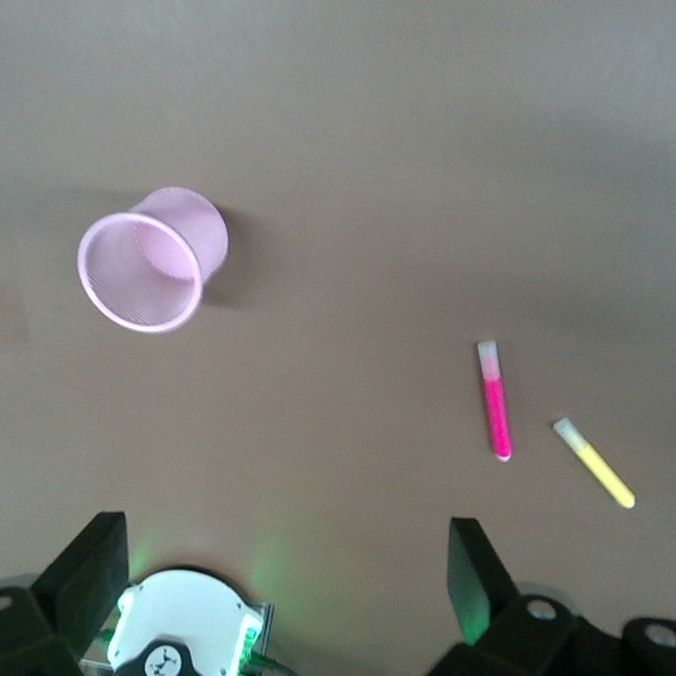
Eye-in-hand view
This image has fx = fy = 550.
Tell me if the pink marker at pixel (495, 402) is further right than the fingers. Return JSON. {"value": true}
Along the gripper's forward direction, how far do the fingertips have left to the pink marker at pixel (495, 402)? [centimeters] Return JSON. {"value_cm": 34.6}
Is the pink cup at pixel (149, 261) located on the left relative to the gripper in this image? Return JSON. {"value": true}
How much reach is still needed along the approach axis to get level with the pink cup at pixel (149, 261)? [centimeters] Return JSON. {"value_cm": 32.5}
